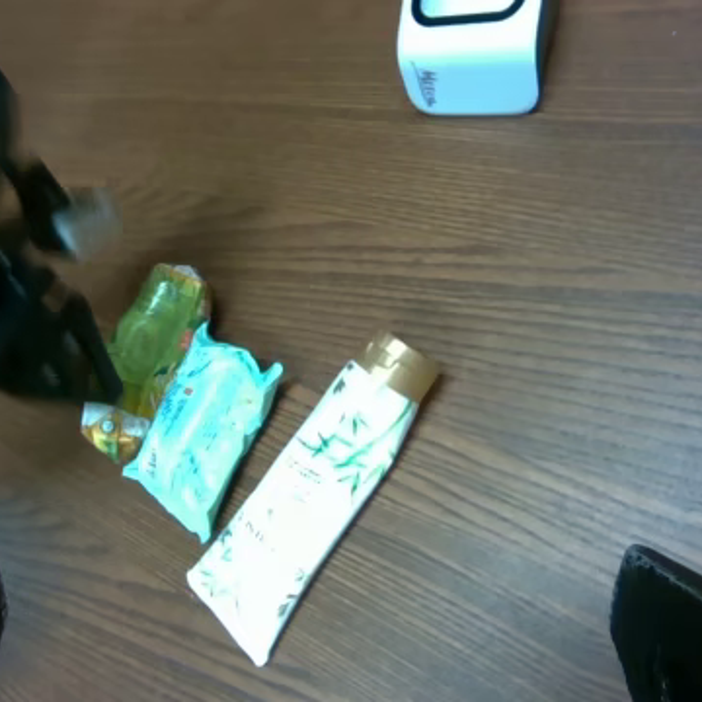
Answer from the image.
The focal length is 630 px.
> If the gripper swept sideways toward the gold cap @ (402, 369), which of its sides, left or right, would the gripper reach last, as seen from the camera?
right
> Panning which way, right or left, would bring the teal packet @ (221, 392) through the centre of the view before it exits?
left
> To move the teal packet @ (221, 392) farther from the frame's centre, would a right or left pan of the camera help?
right
